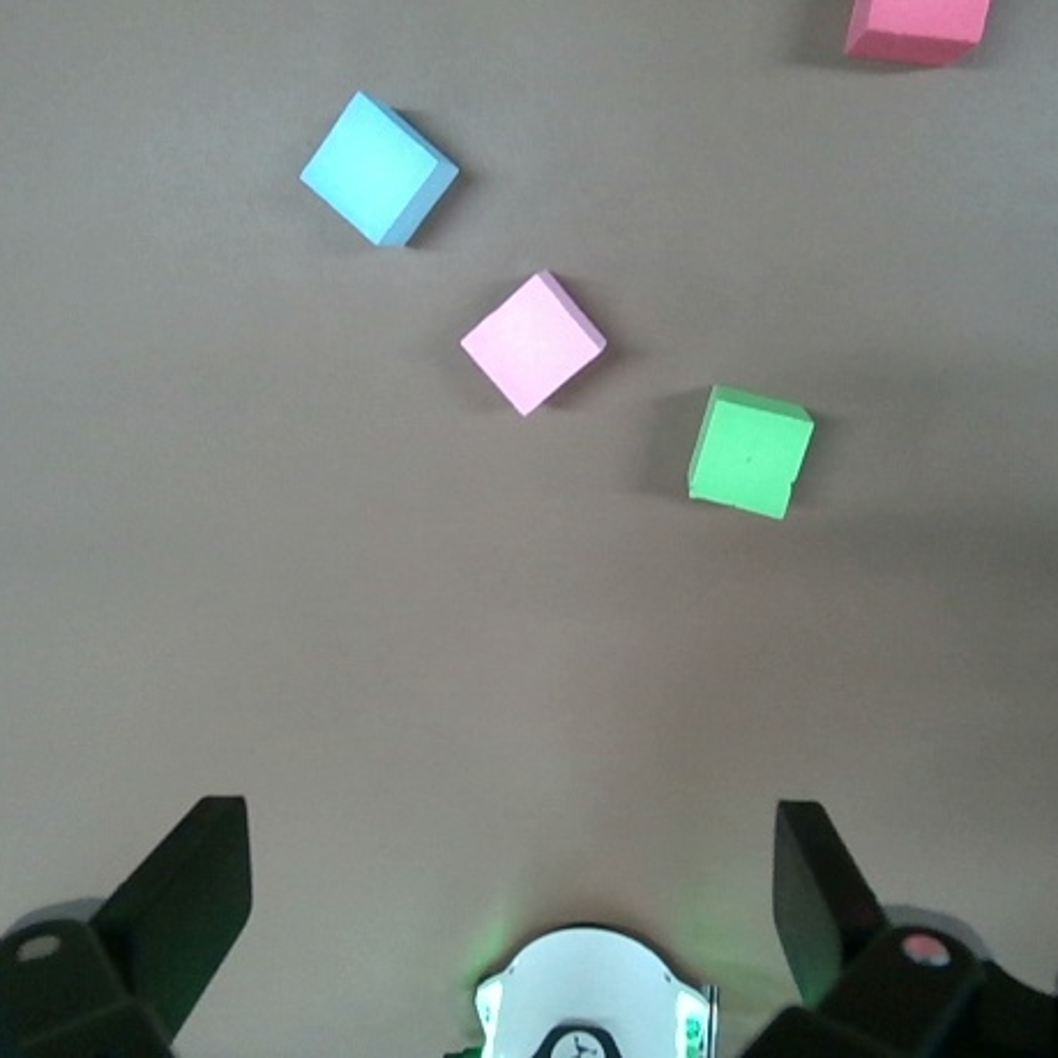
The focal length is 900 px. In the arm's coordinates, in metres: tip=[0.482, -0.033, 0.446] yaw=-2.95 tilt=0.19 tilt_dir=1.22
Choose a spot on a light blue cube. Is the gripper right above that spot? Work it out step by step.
Light blue cube: pixel (379, 171)
Going straight down, the gripper lands at: (617, 441)
Offset right in the image ≈ -0.132 m
Offset up in the image ≈ 0.168 m
Image right, in the arm's axes = (cos(yaw), sin(yaw)) = (cos(-2.95), sin(-2.95)) = (-0.982, -0.190)
Image up, in the arm's axes = (-sin(yaw), cos(yaw)) = (0.190, -0.982)
Move = offset right · image right + offset up · image up = -0.132 · (-0.982, -0.190) + 0.168 · (0.190, -0.982) = (0.162, -0.140) m
Target = tip + move = (0.482, -0.033) + (0.162, -0.140) = (0.644, -0.173) m
Distance to move = √(0.162² + (-0.140)²) = 0.214 m
Lined up (within 0.02 m)? 0.214 ≥ 0.02, so no
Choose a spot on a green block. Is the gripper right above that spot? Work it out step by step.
Green block: pixel (752, 436)
Going straight down, the gripper lands at: (617, 441)
Offset right in the image ≈ 0.083 m
Offset up in the image ≈ 0.013 m
Image right, in the arm's axes = (cos(yaw), sin(yaw)) = (cos(-2.95), sin(-2.95)) = (-0.982, -0.190)
Image up, in the arm's axes = (-sin(yaw), cos(yaw)) = (0.190, -0.982)
Move = offset right · image right + offset up · image up = 0.083 · (-0.982, -0.190) + 0.013 · (0.190, -0.982) = (-0.079, -0.029) m
Target = tip + move = (0.482, -0.033) + (-0.079, -0.029) = (0.403, -0.062) m
Distance to move = √((-0.079)² + (-0.029)²) = 0.084 m
Lined up (within 0.02 m)? 0.084 ≥ 0.02, so no
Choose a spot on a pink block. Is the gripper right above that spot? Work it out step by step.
Pink block: pixel (531, 344)
Going straight down, the gripper lands at: (617, 441)
Offset right in the image ≈ -0.048 m
Offset up in the image ≈ 0.069 m
Image right, in the arm's axes = (cos(yaw), sin(yaw)) = (cos(-2.95), sin(-2.95)) = (-0.982, -0.190)
Image up, in the arm's axes = (-sin(yaw), cos(yaw)) = (0.190, -0.982)
Move = offset right · image right + offset up · image up = -0.048 · (-0.982, -0.190) + 0.069 · (0.190, -0.982) = (0.060, -0.059) m
Target = tip + move = (0.482, -0.033) + (0.060, -0.059) = (0.542, -0.092) m
Distance to move = √(0.060² + (-0.059)²) = 0.084 m
Lined up (within 0.02 m)? 0.084 ≥ 0.02, so no
